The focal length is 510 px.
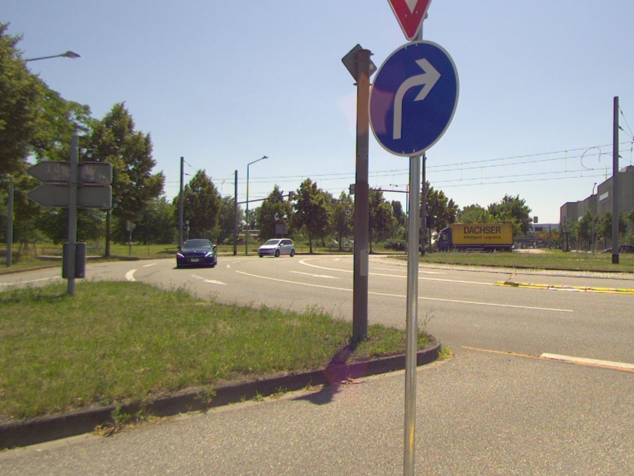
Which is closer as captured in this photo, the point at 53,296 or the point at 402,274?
the point at 53,296

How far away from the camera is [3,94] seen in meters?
20.0

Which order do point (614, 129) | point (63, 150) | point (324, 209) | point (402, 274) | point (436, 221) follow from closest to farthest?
1. point (402, 274)
2. point (614, 129)
3. point (63, 150)
4. point (324, 209)
5. point (436, 221)

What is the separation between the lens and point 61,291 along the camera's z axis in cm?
1196

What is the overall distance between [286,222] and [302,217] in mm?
3926

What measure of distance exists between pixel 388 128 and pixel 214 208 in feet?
205

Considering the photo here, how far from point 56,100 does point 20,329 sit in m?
37.0

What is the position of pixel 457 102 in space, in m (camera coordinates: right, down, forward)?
(0.71, -0.66, 2.48)

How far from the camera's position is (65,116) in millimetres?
38630

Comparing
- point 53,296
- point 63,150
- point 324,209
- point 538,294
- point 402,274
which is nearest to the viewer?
point 53,296

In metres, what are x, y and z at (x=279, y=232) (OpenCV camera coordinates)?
(-4.93, -0.81, 71.08)

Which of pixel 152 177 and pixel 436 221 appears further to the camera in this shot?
pixel 436 221

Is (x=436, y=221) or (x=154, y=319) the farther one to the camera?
(x=436, y=221)

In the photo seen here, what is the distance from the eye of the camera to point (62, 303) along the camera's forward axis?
10107 mm

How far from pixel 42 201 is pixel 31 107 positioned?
12040 mm

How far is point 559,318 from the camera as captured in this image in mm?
8652

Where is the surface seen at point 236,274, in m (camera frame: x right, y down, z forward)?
(-2.94, 1.30, 19.38)

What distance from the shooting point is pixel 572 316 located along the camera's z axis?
8.84 metres

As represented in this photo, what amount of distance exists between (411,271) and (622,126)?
16744 mm

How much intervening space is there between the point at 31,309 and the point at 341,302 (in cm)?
583

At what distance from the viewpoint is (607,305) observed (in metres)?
9.91

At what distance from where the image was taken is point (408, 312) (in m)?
9.73

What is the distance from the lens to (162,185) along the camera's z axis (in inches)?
1599
